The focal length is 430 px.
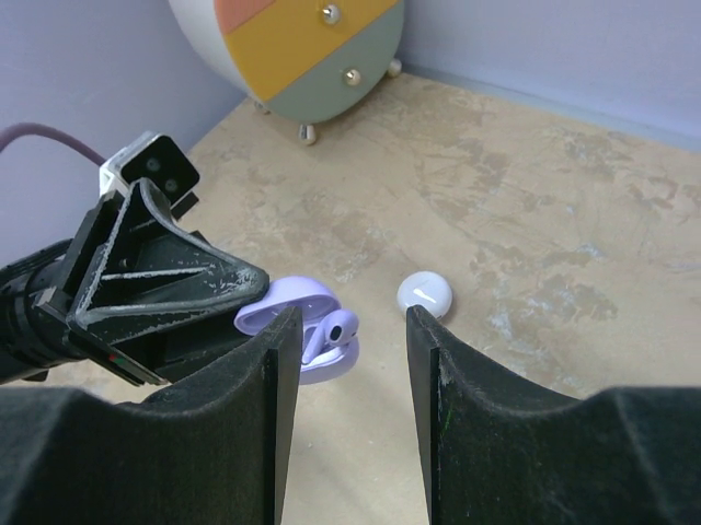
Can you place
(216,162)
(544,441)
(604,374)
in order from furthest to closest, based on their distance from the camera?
1. (216,162)
2. (604,374)
3. (544,441)

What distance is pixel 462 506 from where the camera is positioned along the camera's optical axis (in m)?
0.08

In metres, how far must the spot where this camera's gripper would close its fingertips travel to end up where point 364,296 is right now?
0.27

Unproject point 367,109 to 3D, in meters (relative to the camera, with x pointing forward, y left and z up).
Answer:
(0.573, -0.013, 0.212)

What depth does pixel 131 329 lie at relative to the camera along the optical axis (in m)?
0.19

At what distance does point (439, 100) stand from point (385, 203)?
170 millimetres

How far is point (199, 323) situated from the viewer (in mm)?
213

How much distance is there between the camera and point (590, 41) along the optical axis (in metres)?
0.42

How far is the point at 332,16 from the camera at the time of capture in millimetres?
460

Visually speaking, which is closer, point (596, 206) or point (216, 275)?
point (216, 275)

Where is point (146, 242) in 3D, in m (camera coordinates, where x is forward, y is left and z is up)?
(0.225, 0.111, 0.014)

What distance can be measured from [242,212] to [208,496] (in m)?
0.51

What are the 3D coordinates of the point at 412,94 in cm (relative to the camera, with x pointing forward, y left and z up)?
(56.1, -7.1, 22.7)

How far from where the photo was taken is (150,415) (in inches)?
1.76

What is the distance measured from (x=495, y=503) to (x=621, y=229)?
386 millimetres

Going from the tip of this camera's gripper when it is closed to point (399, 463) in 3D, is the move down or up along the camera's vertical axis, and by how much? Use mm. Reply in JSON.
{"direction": "down", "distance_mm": 137}

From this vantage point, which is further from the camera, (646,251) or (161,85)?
(161,85)

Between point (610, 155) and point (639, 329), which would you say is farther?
point (610, 155)

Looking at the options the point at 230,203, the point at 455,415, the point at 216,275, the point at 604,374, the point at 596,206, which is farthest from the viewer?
the point at 230,203

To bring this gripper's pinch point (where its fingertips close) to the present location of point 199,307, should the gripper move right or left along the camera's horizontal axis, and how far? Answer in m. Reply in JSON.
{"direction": "left", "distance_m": 0.066}

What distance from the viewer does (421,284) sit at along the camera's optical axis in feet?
1.27

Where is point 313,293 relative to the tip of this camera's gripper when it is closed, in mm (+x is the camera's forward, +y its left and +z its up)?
(27, 17, 5)

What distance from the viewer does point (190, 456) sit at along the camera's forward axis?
54 mm

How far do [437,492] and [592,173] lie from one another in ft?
1.35

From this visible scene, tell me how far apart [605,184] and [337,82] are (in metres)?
0.32

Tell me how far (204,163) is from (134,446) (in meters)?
0.64

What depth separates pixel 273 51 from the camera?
1.489 ft
